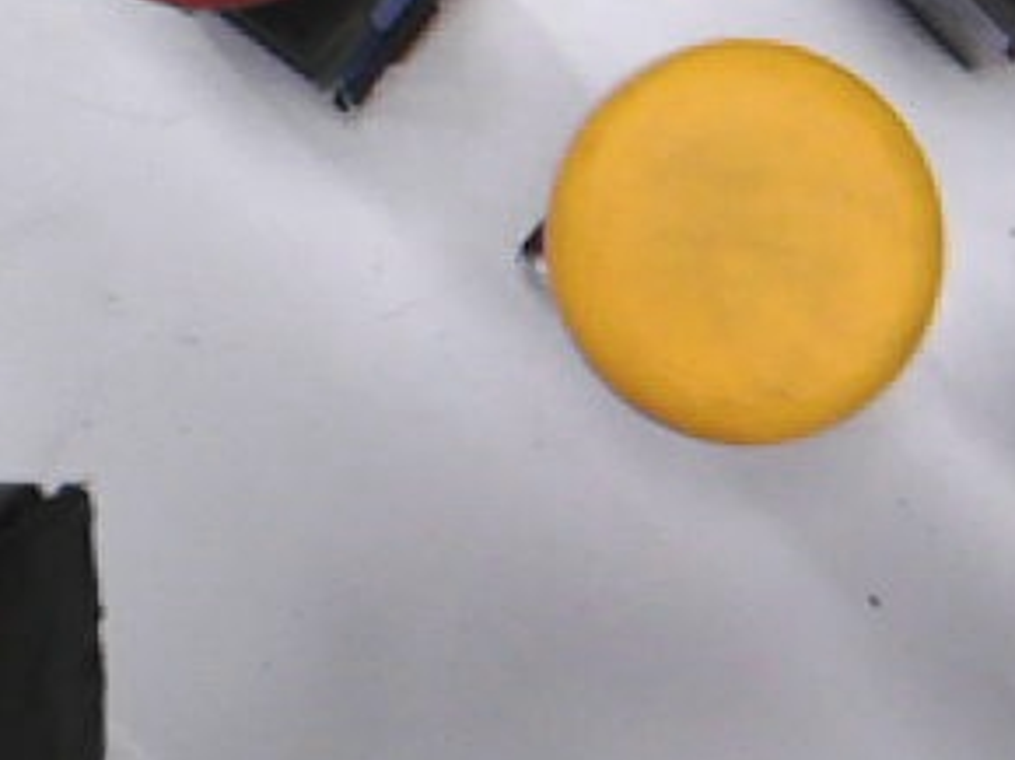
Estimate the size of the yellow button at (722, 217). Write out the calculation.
Real span ≈ 3.7 cm
Edge pixels: (608, 103), (888, 383)
Apparent span = √((888 - 608)² + (383 - 103)²) = 396 px
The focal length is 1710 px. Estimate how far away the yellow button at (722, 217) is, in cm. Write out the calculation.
Depth = focal length × real span / apparent span = 1710 × 3.7 / 396 = 16.0 cm
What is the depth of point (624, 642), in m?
0.230
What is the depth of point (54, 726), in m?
0.096
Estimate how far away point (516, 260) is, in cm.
23.4
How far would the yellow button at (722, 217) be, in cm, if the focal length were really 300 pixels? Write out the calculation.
Depth = focal length × real span / apparent span = 300 × 3.7 / 396 = 2.8 cm
